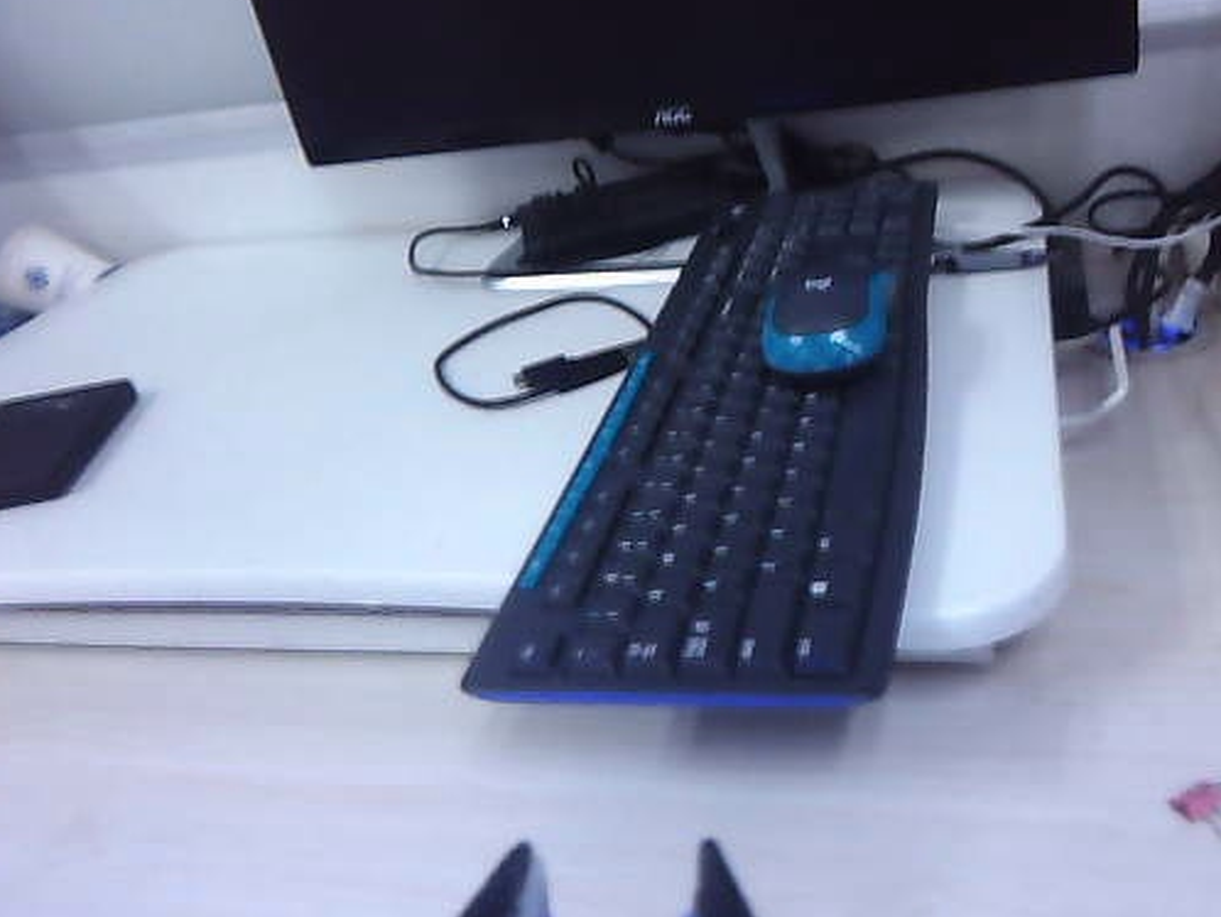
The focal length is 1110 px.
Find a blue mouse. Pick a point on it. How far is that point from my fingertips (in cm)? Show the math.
Where the fingertips would meet: at (625, 862), depth: about 9.6 cm
Blue mouse: at (827, 310), depth: about 48.1 cm
Forward = object depth - fingertip depth = 48.1 - 9.6 = 38.5 cm
Right of the fingertips: about 5.1 cm
Down from the fingertips: about -8.8 cm
Distance = sqrt(forward^2 + right^2 + down^2) = sqrt(38.5^2 + 5.1^2 + (-8.8)^2) = 39.8 cm
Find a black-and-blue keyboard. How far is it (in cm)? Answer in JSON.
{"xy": [719, 560], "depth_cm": 39.7}
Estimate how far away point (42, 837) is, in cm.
44.1
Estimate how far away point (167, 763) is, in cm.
46.6
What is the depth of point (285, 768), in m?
0.452
